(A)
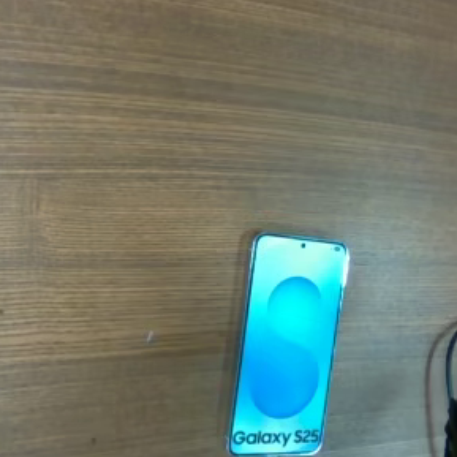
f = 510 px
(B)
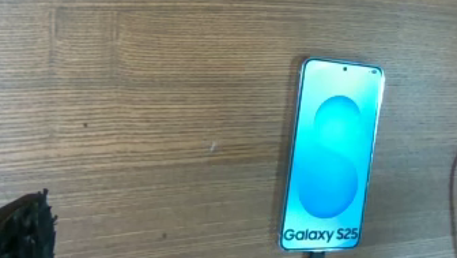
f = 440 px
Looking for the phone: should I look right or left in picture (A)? Right
